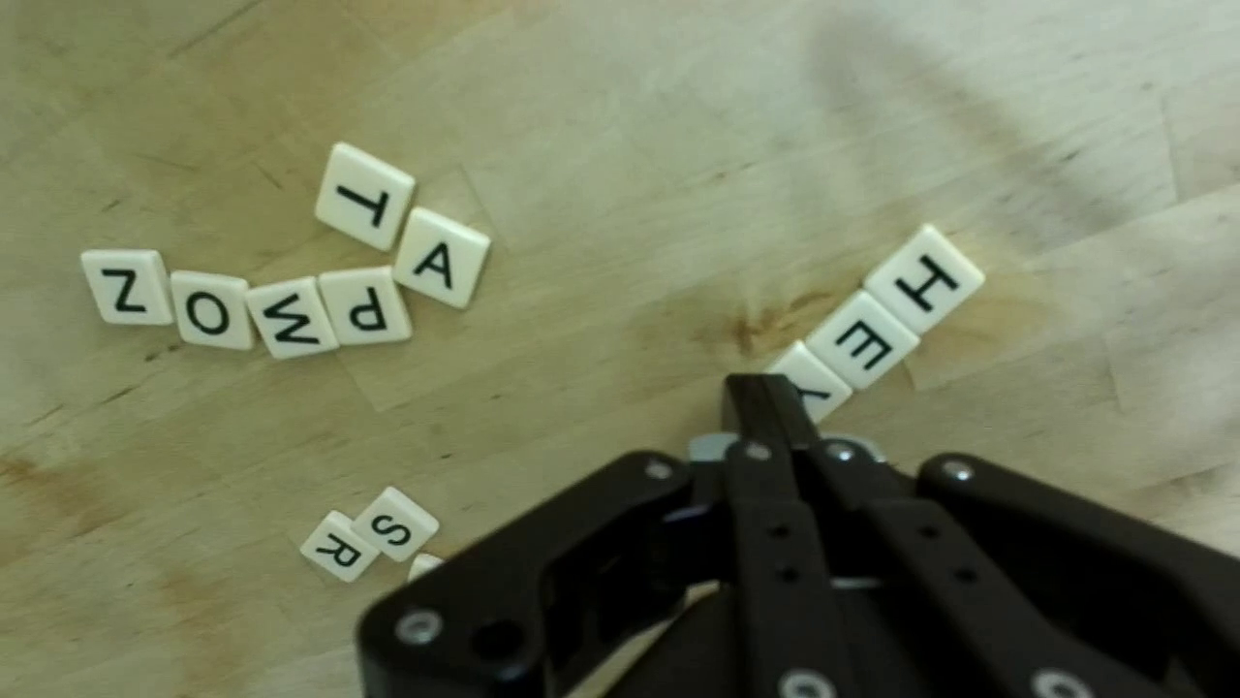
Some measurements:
width of the N-or-Z tile at x=128, y=289 in cm? Return JSON.

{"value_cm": 2.0}

Say how far the M-or-W tile at x=291, y=317 is from the N-or-Z tile at x=128, y=289. In cm, please. Return JSON.

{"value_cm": 4.1}

depth from camera for the N-or-Z tile at x=128, y=289
In cm, please. Return JSON.

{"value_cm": 17.6}

